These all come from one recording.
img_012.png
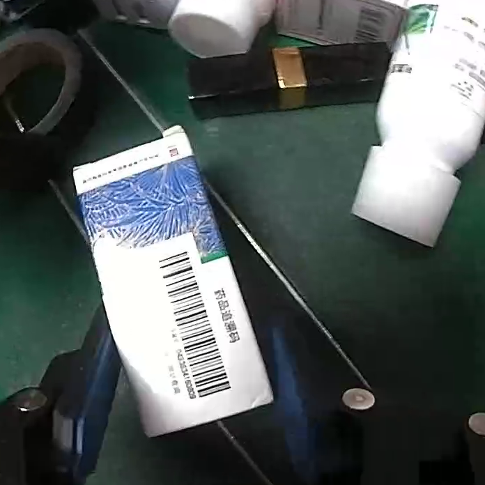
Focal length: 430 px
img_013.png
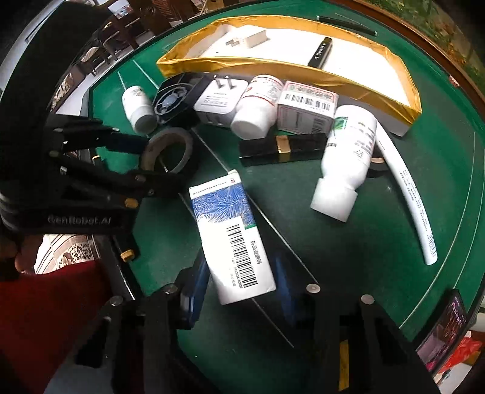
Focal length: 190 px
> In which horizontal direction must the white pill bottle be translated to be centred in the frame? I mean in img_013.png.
left
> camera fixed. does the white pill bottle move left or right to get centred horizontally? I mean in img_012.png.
left
